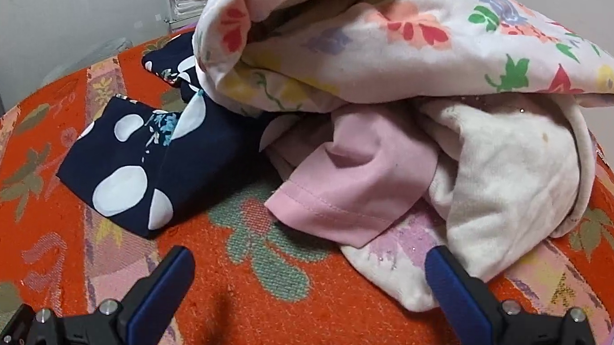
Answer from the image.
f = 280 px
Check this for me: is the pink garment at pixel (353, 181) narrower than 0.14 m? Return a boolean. true
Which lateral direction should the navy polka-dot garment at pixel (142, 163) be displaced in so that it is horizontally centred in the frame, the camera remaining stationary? right
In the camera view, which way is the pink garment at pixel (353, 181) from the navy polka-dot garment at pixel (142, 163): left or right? right
